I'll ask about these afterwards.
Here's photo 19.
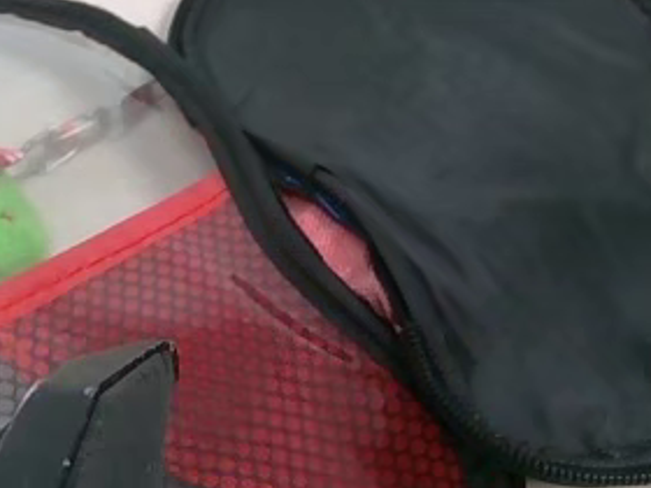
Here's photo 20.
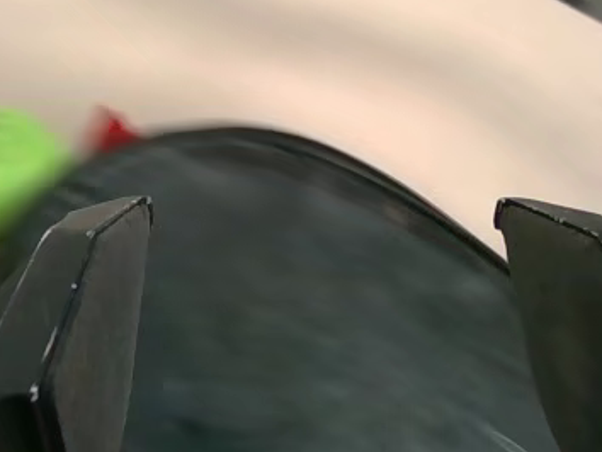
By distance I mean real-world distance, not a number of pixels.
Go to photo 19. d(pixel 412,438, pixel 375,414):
1.0 centimetres
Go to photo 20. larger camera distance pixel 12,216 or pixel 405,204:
Pixel 405,204
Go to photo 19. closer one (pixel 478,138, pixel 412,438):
Pixel 412,438
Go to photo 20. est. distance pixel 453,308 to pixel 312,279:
5.0 centimetres
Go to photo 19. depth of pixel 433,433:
20.0 centimetres
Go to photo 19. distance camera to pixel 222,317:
21.6 centimetres
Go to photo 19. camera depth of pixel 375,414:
20.2 centimetres
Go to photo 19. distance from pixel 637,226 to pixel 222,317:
12.2 centimetres
